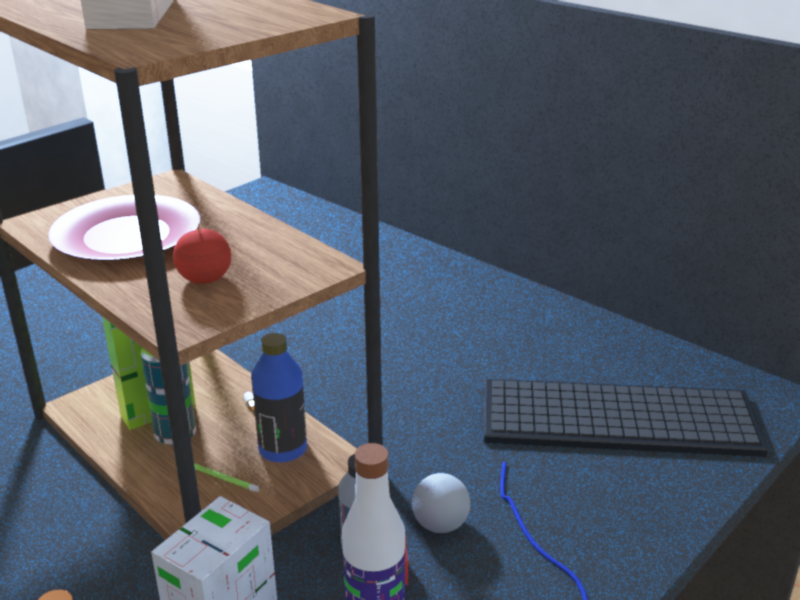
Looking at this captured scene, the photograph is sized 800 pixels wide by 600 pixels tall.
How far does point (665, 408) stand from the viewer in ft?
4.191

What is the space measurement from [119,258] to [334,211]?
82.4 centimetres

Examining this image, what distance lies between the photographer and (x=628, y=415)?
49.78 inches

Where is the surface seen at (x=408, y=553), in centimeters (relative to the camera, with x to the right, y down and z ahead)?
(1.0, 28.5, 107.4)

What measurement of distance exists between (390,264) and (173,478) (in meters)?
0.637

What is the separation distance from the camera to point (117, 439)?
122.8 cm

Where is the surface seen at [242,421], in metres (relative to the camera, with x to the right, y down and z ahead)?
(-0.207, 0.160, 1.259)

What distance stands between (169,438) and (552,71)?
0.767 meters

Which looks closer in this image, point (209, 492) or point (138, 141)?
point (138, 141)

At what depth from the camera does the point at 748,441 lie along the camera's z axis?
3.989ft

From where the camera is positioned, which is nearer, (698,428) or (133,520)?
(133,520)

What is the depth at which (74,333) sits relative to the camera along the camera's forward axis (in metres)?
1.481

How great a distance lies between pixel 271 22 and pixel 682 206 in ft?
2.366

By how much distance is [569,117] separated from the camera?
56.80 inches

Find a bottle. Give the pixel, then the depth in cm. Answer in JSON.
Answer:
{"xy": [278, 402], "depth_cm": 114.1}

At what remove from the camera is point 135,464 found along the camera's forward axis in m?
1.185

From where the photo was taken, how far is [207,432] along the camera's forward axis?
1239mm
